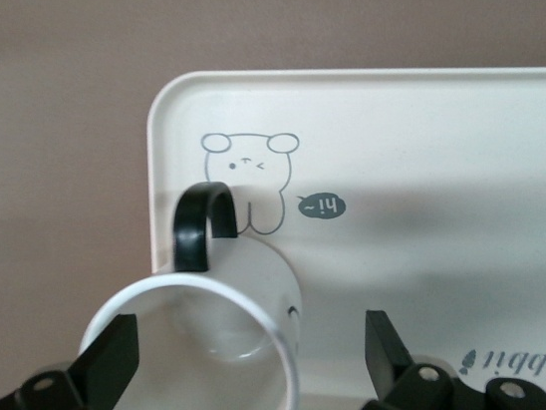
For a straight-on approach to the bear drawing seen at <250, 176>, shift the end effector 1 cm to the left and 5 cm up.
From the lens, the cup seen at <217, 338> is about 24 cm away.
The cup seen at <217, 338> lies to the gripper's left.
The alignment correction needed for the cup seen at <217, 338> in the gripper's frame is 3 cm to the left and 5 cm down.
